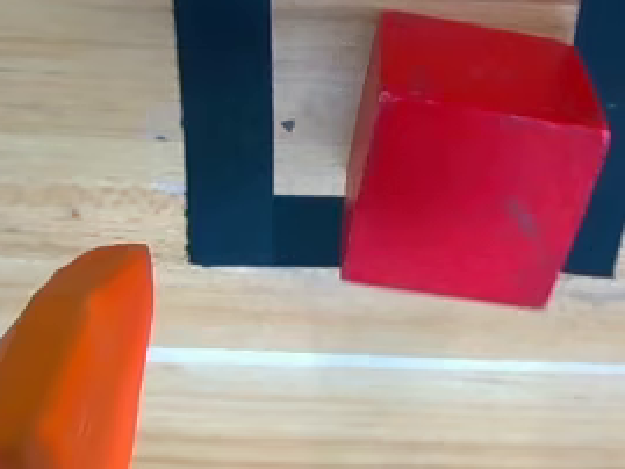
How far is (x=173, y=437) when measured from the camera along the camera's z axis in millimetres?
255

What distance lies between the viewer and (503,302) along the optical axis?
0.17m

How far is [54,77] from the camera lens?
0.647 feet

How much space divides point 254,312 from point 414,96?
95 millimetres

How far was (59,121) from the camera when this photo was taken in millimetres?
203

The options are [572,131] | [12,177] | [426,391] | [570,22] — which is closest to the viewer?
[572,131]

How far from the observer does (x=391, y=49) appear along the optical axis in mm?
167

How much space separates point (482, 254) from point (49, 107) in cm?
9.9

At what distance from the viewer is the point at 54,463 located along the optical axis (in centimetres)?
10.5

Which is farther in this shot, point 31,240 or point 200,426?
point 200,426

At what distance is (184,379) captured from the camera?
0.799ft

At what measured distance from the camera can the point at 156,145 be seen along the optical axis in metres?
0.20

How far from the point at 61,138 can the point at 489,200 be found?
3.89 inches

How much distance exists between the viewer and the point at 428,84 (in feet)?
0.51

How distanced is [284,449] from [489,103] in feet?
0.45

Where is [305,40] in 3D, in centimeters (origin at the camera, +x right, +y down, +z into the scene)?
(-0.1, -4.0, 18.9)

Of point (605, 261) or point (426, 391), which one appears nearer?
point (605, 261)

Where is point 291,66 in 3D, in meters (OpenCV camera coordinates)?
(-0.004, -0.035, 0.192)

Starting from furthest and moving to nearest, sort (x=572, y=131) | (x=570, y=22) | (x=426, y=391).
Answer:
(x=426, y=391) → (x=570, y=22) → (x=572, y=131)

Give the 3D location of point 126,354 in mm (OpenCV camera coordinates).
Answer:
(-26, 17, 129)

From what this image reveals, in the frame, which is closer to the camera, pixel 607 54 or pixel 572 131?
pixel 572 131

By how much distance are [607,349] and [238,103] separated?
11.2 cm

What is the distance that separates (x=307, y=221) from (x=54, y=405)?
11.4 cm
